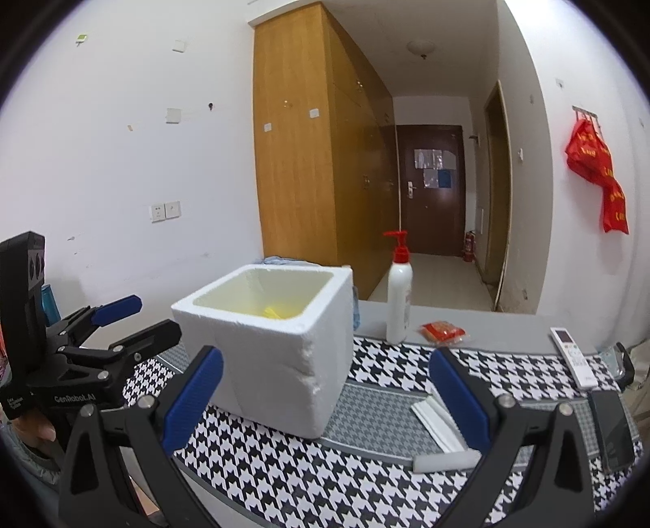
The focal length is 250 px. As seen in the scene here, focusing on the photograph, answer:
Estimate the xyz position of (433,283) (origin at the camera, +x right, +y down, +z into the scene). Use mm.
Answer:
(1207, 75, 2609)

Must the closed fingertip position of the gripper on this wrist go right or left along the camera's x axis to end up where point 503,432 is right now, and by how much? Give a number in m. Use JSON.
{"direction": "right", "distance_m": 0.051}

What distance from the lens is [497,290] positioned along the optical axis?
216.8 cm

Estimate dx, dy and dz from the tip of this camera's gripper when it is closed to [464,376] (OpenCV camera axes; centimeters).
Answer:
(5.2, 0.2, -4.9)

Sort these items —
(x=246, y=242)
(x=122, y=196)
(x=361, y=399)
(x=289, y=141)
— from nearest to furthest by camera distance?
(x=361, y=399)
(x=122, y=196)
(x=289, y=141)
(x=246, y=242)

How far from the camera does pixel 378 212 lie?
2492mm

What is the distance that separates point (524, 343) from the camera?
0.356 metres

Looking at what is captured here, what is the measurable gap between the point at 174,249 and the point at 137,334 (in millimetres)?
1228

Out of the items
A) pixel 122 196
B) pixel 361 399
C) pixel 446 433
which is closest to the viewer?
pixel 446 433

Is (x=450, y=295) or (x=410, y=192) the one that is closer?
(x=450, y=295)

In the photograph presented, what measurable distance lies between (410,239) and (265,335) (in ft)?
12.672

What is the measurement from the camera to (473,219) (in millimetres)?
3218

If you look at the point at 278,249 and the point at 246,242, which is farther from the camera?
the point at 278,249

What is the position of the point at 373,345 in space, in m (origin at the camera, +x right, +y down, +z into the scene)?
(0.087, 0.126, 0.435)

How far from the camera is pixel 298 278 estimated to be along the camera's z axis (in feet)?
1.184

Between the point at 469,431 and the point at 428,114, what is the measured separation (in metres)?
4.129

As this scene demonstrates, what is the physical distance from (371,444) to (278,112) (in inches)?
69.85

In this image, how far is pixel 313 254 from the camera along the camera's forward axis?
164.4 centimetres

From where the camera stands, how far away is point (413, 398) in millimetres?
302

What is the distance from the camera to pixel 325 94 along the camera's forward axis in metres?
1.227

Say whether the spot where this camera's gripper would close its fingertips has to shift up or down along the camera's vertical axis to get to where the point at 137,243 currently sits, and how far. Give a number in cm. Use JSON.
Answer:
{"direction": "up", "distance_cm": 19.5}

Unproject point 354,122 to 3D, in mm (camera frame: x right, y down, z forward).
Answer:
(222, -1195, 1653)

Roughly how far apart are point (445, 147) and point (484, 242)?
5.255 feet

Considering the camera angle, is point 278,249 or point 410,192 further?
point 410,192

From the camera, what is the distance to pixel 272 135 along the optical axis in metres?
1.467

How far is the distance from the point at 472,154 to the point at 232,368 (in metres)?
3.969

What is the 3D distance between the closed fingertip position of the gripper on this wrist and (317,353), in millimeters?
102
